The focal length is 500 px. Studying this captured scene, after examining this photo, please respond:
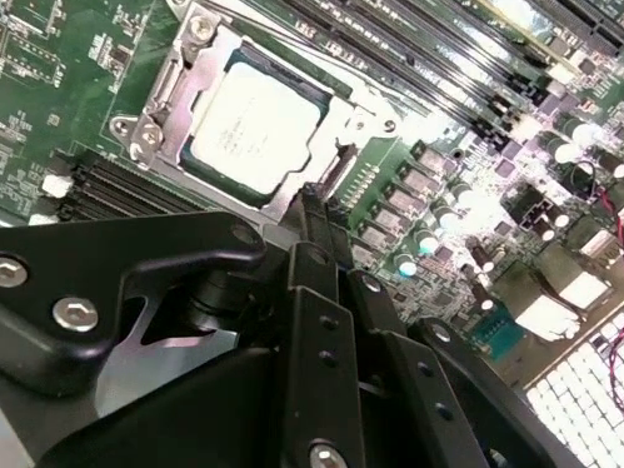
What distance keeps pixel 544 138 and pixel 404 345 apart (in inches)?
5.91

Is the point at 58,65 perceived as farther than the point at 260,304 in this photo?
Yes

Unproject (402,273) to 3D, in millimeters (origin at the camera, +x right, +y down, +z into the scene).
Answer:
(41, 18, 231)

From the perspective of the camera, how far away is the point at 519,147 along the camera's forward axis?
194 mm

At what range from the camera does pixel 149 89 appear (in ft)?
0.634

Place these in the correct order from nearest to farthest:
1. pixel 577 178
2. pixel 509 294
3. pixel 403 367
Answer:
pixel 403 367, pixel 577 178, pixel 509 294

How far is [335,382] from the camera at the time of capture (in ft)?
0.253

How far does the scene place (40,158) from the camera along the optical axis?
0.669 feet

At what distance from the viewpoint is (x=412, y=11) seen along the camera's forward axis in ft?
0.603

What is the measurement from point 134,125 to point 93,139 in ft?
0.064

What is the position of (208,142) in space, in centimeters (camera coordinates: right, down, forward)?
(-4.1, -3.6, 19.7)

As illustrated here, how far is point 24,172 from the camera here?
207 millimetres

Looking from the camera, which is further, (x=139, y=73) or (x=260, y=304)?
(x=139, y=73)

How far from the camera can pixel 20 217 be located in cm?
21.7

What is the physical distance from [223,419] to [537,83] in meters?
0.174

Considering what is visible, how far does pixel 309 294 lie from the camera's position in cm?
9.7

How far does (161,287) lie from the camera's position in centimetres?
9.3

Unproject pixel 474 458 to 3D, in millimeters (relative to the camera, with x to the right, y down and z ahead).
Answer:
(25, 34, 76)

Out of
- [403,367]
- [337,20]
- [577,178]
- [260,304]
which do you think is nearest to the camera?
[403,367]

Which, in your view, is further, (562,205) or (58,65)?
(562,205)

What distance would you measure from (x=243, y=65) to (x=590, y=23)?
0.404 feet

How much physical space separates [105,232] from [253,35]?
0.121 m

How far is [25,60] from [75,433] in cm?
17.6
